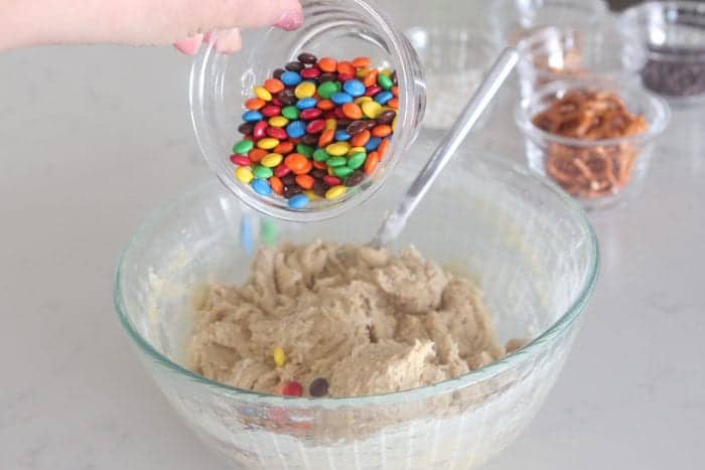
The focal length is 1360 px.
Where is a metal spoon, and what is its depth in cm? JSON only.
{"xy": [447, 148], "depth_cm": 74.2}
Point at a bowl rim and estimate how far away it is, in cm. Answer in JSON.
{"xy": [391, 396], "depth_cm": 60.2}
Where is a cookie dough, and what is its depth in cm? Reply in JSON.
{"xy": [342, 322], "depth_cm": 69.0}
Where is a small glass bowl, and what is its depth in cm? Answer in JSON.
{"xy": [593, 155], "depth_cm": 86.8}
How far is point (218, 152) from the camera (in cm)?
71.8
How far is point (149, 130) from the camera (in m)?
0.986
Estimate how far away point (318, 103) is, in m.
0.716
